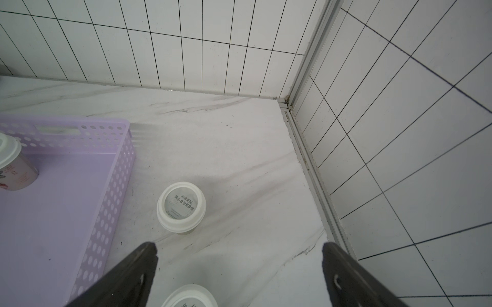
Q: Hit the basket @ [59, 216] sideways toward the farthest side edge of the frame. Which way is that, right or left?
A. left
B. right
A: B.
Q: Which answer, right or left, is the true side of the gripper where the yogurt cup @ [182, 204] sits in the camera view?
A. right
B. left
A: B.
